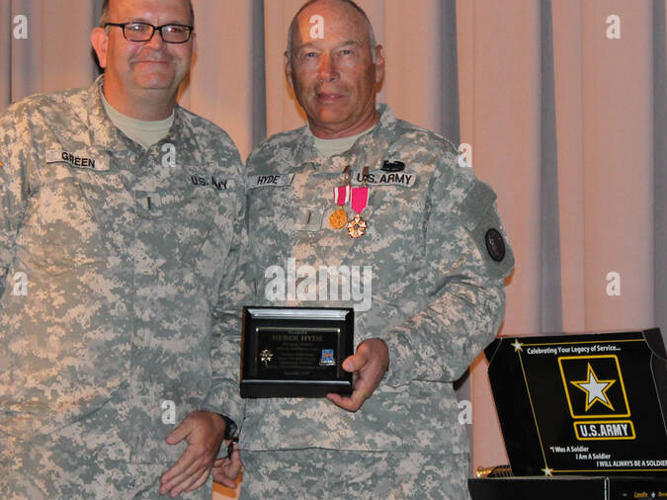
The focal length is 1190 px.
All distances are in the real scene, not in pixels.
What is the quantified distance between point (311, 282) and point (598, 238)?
5.12 feet

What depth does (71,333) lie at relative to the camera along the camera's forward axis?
7.39 ft

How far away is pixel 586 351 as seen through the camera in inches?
94.2

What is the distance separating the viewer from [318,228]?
240cm

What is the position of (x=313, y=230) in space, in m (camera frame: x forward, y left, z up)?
(2.41, 0.04, 0.04)

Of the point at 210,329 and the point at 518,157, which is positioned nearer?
the point at 210,329

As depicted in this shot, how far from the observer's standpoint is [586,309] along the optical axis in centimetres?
367

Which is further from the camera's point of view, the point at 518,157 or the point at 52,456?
the point at 518,157

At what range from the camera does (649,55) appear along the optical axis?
12.2 feet

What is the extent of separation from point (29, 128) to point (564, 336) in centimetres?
117

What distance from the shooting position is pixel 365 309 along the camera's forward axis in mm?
2356

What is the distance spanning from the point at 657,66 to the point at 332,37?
1.77m

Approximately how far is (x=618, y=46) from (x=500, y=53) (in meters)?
0.36

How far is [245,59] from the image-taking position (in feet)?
12.8

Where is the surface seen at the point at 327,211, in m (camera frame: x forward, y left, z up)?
(2.41, 0.01, 0.08)

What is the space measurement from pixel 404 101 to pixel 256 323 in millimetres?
1762

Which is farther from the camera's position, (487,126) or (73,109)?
(487,126)

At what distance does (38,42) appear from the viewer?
4027 millimetres

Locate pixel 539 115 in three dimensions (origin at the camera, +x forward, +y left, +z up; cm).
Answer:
(375, -64, 42)

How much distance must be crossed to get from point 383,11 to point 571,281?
104 cm

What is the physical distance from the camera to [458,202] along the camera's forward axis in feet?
7.89
